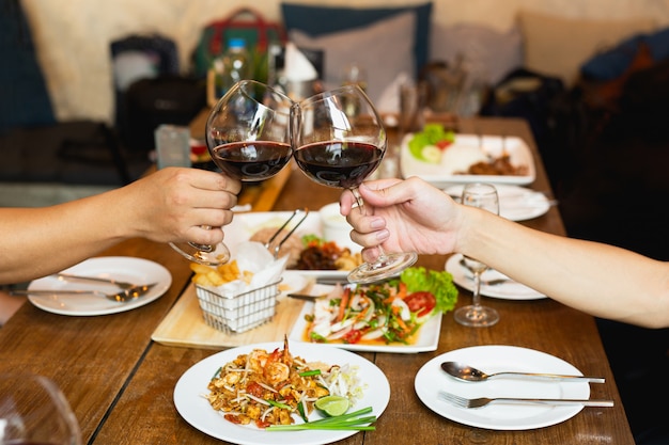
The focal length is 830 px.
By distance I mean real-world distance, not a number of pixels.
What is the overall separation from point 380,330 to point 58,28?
423cm

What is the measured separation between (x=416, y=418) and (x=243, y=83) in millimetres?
598

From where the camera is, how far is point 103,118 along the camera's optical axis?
5227 mm

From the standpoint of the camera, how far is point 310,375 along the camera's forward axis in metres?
1.30

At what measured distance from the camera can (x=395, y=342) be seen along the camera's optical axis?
149cm

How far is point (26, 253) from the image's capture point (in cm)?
153

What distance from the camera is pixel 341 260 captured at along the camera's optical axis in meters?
1.79

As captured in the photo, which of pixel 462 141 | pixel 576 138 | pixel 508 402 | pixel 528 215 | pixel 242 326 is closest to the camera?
pixel 508 402

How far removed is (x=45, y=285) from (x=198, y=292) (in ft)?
1.33

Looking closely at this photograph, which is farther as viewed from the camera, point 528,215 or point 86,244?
point 528,215

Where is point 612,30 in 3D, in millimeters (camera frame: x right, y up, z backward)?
(1595, 1102, -4730)

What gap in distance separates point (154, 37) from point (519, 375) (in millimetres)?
4051

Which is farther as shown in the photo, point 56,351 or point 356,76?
point 356,76

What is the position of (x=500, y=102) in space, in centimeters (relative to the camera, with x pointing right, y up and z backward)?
(90, 65, -447)

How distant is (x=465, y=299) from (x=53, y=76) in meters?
4.16

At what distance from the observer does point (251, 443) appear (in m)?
1.17

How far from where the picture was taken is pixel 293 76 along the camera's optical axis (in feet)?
9.59

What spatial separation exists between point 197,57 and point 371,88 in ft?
3.55

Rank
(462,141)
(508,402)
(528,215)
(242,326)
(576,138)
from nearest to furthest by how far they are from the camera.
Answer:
1. (508,402)
2. (242,326)
3. (528,215)
4. (462,141)
5. (576,138)

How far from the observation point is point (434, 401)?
129 cm

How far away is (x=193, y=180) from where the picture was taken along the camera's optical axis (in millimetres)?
1358

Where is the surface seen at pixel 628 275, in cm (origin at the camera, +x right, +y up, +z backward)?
(52, -9, -145)

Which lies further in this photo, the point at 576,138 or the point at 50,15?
the point at 50,15
